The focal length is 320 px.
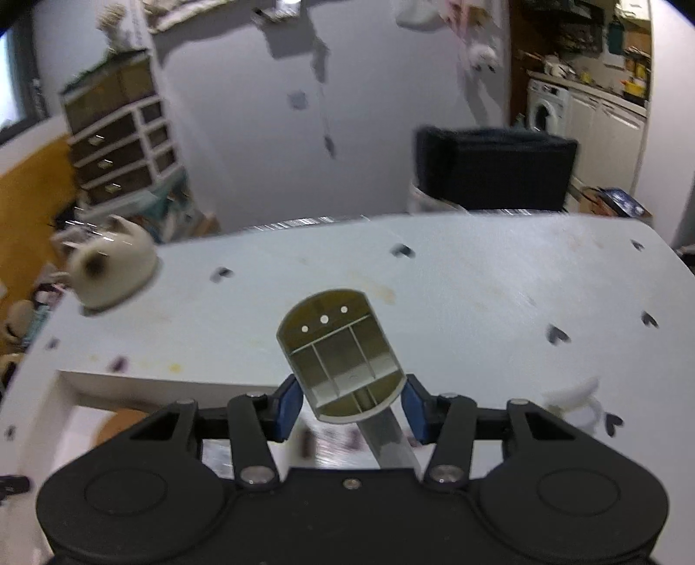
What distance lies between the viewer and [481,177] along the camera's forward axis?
22.63 inches

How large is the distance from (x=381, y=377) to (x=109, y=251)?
46.9 centimetres

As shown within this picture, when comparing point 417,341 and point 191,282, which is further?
point 191,282

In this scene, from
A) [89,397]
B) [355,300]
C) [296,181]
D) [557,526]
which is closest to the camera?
[557,526]

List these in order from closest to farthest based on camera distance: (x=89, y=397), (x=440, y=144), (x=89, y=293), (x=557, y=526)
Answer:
(x=557, y=526), (x=89, y=397), (x=89, y=293), (x=440, y=144)

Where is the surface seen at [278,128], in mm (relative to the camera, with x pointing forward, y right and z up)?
(929, -251, 564)

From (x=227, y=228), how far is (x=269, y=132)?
0.42 metres

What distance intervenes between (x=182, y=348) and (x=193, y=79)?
0.96 meters

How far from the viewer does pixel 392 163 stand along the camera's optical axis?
0.99 metres

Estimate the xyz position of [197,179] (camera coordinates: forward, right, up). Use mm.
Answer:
(1038, -583, 452)

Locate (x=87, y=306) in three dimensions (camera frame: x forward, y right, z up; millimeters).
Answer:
(405, -450, -8)

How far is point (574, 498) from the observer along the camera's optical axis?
0.134ft

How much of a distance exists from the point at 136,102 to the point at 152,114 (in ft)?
0.27

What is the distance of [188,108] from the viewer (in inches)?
33.57

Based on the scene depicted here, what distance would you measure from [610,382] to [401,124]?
93.0 centimetres

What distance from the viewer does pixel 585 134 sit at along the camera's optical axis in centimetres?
158.4

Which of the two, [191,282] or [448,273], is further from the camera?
[191,282]

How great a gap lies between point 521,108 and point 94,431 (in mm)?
3386

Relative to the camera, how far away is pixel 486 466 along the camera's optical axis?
21.1 cm

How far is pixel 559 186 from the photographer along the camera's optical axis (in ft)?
1.89

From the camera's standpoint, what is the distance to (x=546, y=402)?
24.4 centimetres

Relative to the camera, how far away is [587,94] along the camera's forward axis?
141.7cm

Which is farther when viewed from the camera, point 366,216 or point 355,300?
point 366,216
